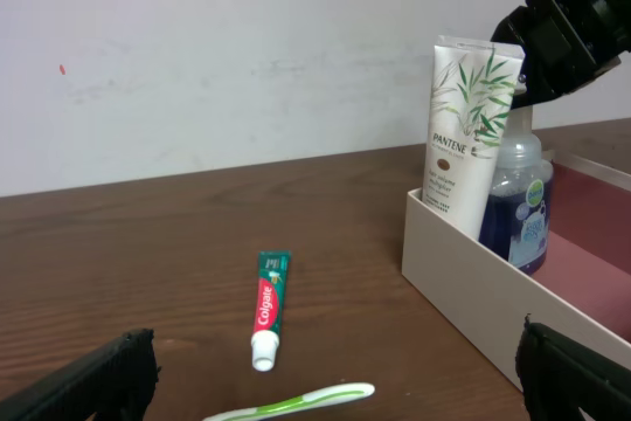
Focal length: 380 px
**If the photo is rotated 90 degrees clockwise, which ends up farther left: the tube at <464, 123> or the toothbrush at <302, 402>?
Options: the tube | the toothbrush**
the toothbrush

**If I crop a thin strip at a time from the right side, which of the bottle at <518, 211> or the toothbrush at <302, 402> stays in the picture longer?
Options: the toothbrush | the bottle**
the toothbrush

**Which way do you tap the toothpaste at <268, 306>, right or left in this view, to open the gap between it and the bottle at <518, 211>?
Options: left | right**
left

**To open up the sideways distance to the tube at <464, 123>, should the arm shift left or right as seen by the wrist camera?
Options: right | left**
left

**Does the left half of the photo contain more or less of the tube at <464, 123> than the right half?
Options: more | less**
less

